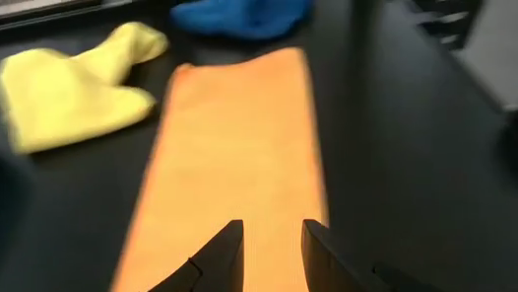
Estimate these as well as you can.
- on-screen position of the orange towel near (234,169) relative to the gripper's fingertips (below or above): above
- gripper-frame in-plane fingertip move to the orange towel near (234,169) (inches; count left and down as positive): (+0.8, +1.3)
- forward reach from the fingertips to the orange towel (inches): 6.9
